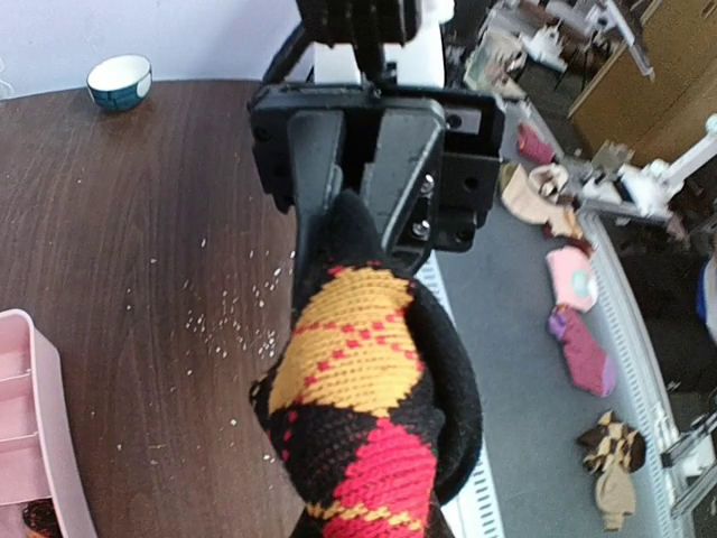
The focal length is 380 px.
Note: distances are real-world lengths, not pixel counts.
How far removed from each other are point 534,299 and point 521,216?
0.161 meters

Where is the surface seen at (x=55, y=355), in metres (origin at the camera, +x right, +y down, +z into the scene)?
(-0.344, 0.082, 0.311)

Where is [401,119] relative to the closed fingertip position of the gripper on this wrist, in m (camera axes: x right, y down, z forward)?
(0.010, -0.105, 0.022)

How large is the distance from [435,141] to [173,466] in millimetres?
386

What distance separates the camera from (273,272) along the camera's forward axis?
45.6 cm

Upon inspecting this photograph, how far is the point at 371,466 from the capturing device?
6.0 cm

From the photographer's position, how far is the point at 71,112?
476mm

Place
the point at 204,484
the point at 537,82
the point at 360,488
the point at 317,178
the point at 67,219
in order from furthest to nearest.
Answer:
the point at 537,82 → the point at 67,219 → the point at 204,484 → the point at 317,178 → the point at 360,488

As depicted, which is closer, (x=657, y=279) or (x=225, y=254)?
(x=225, y=254)

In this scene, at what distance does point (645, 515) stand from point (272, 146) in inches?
28.42

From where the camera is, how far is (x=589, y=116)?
229.4cm

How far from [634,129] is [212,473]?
9.078 feet

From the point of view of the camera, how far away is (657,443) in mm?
493

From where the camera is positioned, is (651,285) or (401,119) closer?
(401,119)

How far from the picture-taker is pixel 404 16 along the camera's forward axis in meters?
0.092

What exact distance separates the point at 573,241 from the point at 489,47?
0.525 meters

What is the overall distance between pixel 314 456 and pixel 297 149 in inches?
3.66

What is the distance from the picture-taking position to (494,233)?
59.0 cm

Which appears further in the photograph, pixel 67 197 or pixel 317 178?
pixel 67 197

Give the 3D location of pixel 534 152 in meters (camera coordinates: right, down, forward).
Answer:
(0.349, -0.267, 0.707)

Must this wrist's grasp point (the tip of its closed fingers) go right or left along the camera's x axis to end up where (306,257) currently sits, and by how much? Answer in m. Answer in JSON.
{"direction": "left", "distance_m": 0.018}

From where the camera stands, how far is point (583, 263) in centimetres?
56.1

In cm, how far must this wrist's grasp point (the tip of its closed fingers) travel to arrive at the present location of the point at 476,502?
38.3

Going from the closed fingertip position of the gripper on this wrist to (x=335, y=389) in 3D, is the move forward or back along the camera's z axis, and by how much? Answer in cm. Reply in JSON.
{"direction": "back", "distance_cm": 2.6}

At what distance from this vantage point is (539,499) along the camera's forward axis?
404mm

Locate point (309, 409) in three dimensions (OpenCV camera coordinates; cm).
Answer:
(-1.1, 2.3, 6.6)

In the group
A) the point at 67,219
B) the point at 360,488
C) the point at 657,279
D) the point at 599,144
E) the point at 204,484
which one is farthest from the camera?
the point at 599,144
